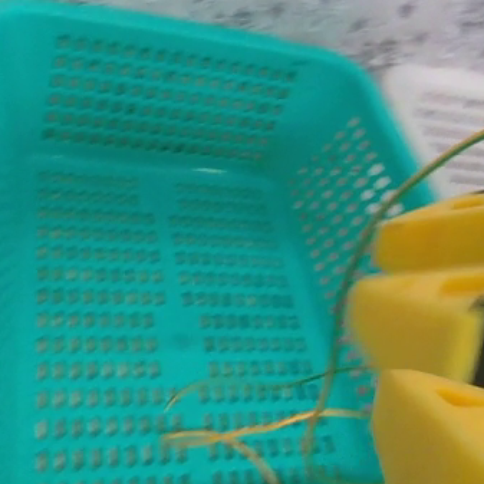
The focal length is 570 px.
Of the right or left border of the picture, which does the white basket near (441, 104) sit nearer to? Right
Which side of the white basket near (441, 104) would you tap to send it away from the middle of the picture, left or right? Left
